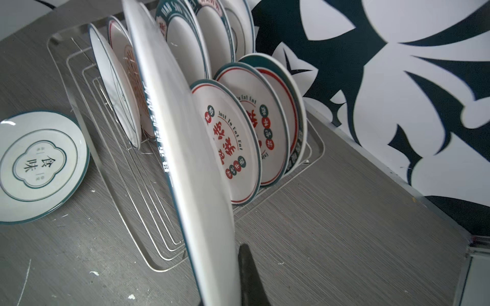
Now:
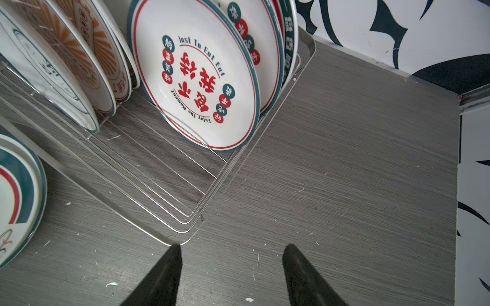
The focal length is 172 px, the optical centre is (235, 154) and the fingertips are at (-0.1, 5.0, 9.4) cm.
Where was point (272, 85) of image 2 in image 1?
[277, 169]
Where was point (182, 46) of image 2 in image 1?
[219, 117]
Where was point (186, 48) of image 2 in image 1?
[221, 120]
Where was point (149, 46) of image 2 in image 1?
[198, 106]
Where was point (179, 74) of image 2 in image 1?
[211, 131]
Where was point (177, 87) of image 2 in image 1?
[207, 138]
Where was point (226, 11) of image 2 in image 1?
[258, 108]
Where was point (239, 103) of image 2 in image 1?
[246, 173]
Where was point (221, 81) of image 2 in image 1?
[238, 152]
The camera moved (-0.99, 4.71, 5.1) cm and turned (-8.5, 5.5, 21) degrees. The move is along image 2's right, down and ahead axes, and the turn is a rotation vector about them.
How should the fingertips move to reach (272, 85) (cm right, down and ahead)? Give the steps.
Match in image 1: (277, 169)
Lens distortion: small, but non-square pixels can throw off triangulation
Depth by eye ~ 21.2 cm
Right of the camera ~ 4.6 cm
Down from the camera ~ -8.0 cm
Offset = (right, down, depth) - fingertips = (4.6, -8.0, 21.2) - (-0.1, 5.0, 9.4) = (4.7, -13.0, 11.8) cm
Would the fingertips close on that exact spot? no
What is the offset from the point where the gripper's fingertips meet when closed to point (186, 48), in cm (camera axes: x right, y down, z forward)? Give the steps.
Match in image 1: (221, 120)
Lens distortion: small, but non-square pixels can throw off triangulation
Depth by eye ~ 20.7 cm
Right of the camera ~ -5.8 cm
Down from the camera ~ -11.9 cm
Offset = (right, down, depth) - fingertips = (-5.8, -11.9, 20.7) - (-0.1, 5.0, 9.4) = (-5.7, -16.9, 11.3) cm
Would the fingertips close on that exact spot? no
